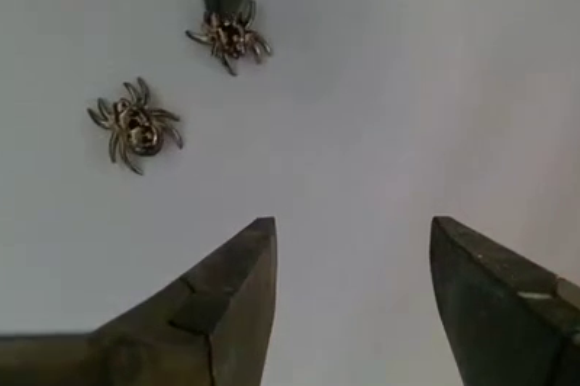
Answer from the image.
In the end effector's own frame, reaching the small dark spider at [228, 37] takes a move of 0.043 m to the left, 0.035 m up and 0.086 m forward.
